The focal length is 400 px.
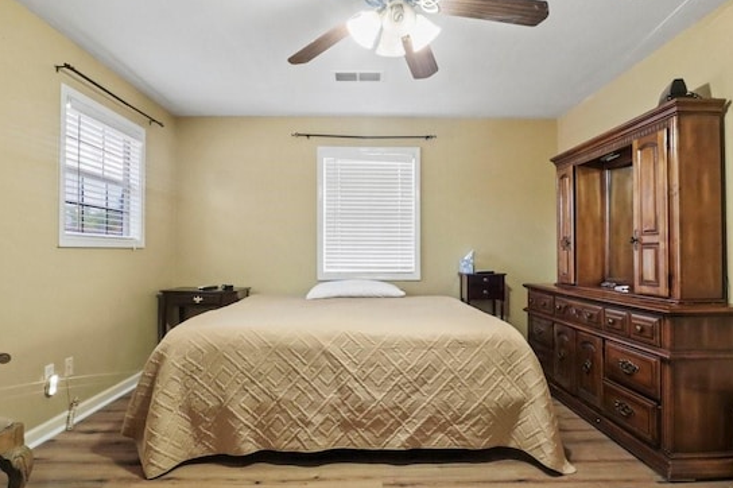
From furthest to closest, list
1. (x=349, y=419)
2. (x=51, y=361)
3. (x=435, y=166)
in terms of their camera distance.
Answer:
(x=435, y=166)
(x=51, y=361)
(x=349, y=419)

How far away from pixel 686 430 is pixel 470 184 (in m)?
2.71

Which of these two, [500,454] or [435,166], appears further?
[435,166]

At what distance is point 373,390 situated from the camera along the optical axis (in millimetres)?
2103

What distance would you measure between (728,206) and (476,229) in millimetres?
2106

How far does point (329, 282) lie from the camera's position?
3860mm

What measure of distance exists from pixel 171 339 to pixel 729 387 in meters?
2.86

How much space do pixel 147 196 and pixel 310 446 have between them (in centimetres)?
275

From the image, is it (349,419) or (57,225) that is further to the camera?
(57,225)

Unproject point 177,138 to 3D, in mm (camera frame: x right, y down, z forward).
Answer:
(-1923, -1074, 4105)

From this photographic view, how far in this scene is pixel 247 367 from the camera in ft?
6.89

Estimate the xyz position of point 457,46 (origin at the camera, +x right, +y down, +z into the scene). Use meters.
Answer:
(0.61, -1.32, 2.69)

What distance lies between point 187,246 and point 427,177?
2537mm

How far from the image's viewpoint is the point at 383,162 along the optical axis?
4.08m

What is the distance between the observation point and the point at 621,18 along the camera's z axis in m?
2.36

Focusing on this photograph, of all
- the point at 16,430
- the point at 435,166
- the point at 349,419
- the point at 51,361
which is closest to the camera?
the point at 16,430

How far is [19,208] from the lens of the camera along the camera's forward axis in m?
2.31

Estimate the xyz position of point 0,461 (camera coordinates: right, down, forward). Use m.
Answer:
(-1.37, 0.81, 1.50)

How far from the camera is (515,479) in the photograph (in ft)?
6.51

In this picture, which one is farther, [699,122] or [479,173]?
[479,173]

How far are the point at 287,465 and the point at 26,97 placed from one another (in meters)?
2.58

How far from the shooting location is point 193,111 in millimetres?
3959

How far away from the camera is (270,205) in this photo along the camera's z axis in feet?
13.4
